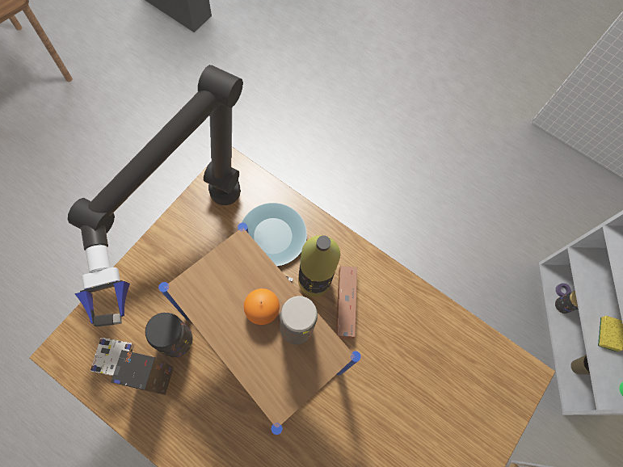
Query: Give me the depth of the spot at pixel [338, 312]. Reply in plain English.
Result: Estimated at 1.31 meters.
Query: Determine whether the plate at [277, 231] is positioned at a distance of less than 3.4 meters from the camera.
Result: yes
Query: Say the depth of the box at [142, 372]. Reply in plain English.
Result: Depth: 1.08 meters.
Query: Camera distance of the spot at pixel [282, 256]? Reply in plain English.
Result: Around 1.38 meters.
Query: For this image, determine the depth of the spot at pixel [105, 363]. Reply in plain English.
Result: 1.25 meters from the camera.
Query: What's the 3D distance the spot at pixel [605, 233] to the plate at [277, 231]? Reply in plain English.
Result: Estimated: 1.08 meters.
